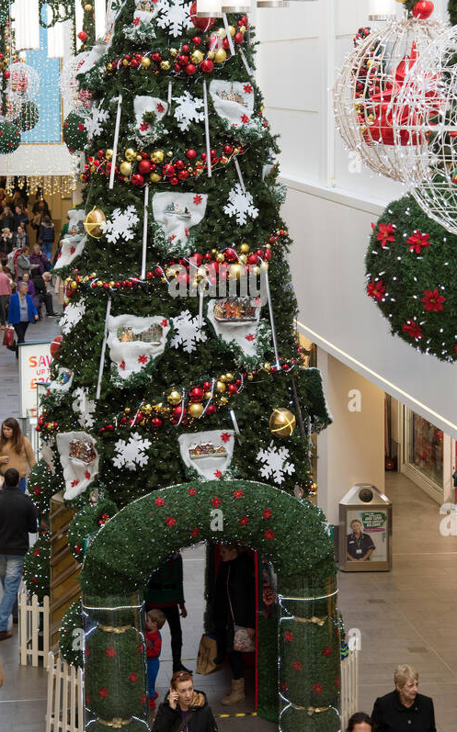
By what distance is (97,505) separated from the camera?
10104 millimetres

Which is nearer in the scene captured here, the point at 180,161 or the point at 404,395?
the point at 180,161

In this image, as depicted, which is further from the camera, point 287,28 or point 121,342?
point 287,28

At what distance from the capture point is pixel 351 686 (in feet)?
34.9

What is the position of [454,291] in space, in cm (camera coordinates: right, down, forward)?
(121, -40, 754)

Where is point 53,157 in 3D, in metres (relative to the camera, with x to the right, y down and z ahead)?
(-2.94, -3.51, 23.59)

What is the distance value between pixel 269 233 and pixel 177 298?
0.94 metres

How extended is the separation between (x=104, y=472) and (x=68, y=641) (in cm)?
128

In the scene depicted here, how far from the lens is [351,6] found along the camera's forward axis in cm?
1399

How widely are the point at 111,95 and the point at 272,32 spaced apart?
335 inches

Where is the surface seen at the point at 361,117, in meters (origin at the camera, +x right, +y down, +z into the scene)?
(0.54, -1.00, 5.65)

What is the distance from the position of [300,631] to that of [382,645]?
8.41ft

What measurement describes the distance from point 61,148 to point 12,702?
14.1 m

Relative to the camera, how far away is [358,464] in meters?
16.0

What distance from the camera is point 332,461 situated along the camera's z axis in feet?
52.1

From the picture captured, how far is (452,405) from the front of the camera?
1181 centimetres

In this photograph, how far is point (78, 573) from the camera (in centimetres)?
1135

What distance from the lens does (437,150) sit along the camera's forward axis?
15.0 ft

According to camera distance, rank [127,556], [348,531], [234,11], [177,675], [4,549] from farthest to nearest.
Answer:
[348,531], [4,549], [127,556], [177,675], [234,11]

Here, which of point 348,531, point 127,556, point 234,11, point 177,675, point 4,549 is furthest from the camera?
point 348,531

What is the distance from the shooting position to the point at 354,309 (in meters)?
14.7

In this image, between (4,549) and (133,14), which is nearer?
(133,14)

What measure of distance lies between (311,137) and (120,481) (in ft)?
24.4
